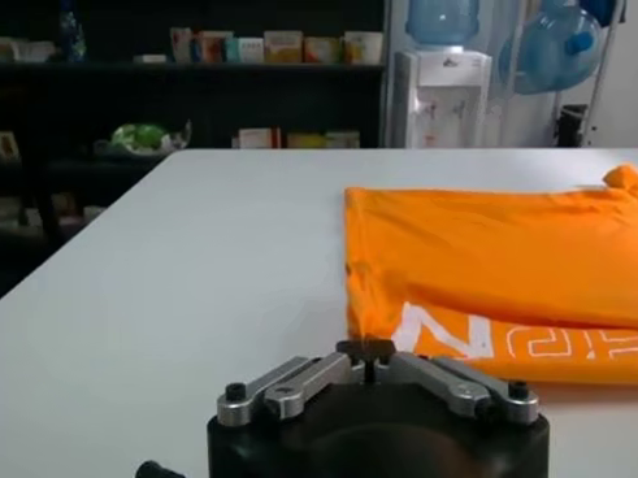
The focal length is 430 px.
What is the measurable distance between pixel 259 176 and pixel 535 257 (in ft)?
1.22

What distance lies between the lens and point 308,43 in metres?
1.73

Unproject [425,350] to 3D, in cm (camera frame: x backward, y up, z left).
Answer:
(-26.1, -6.9, -6.6)

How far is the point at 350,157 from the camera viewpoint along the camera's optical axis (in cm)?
66.3

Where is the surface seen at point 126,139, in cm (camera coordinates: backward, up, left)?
(-174.8, 39.7, 76.7)

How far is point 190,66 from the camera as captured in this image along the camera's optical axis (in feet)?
5.42

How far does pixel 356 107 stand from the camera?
188.5 cm

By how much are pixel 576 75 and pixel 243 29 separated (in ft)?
4.21

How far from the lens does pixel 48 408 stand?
0.24 meters

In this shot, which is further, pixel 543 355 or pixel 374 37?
pixel 374 37

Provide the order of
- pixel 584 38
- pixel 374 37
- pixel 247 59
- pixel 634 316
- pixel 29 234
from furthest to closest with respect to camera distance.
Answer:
pixel 29 234
pixel 247 59
pixel 374 37
pixel 584 38
pixel 634 316

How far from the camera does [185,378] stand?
0.26 m

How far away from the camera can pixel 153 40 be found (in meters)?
1.79

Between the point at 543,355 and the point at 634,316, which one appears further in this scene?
the point at 634,316

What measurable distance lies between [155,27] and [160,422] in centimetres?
190.0

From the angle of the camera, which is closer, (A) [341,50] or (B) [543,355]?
(B) [543,355]

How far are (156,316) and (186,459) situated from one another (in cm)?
12.9

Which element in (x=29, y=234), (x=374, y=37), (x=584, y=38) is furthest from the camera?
(x=29, y=234)

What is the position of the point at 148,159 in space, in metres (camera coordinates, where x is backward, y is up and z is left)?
(-1.776, 0.325, 0.691)

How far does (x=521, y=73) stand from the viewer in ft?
5.11

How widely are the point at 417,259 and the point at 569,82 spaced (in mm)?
1491

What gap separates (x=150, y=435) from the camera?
223 mm

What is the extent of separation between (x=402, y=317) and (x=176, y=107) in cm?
186.0
